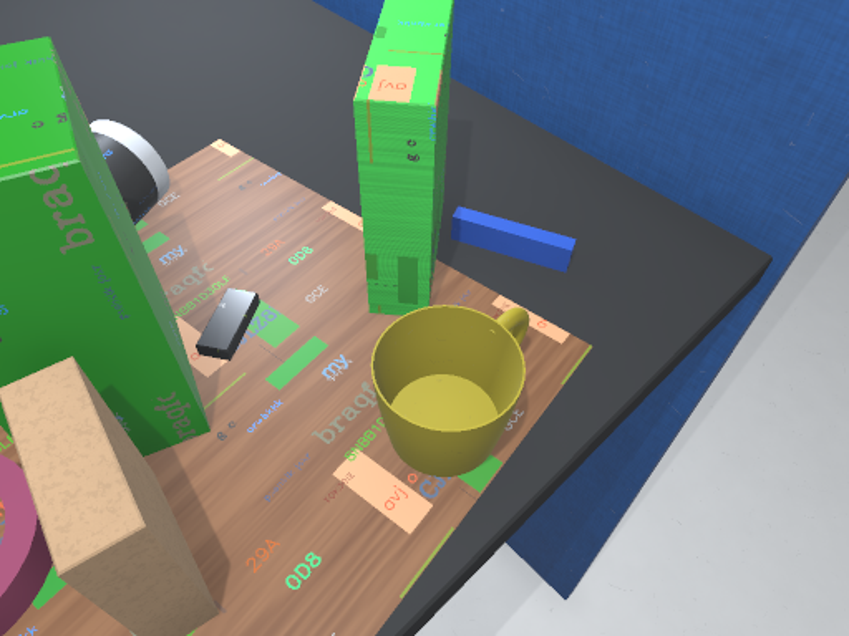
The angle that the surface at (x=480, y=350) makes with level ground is 84 degrees.
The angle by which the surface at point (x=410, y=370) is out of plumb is 8 degrees.
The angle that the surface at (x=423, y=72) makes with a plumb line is 90 degrees.
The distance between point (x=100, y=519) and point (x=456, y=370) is 21.3 centimetres.
